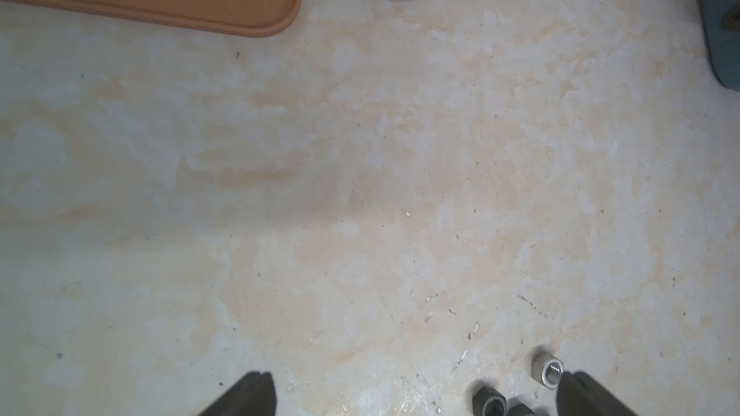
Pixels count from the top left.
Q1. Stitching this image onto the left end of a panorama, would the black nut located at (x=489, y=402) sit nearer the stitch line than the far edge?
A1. yes

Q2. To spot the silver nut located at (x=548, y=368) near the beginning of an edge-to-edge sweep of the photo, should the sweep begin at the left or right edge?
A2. right

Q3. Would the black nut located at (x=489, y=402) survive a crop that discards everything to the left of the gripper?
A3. yes

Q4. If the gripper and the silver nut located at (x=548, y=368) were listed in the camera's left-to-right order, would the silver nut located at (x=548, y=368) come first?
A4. no

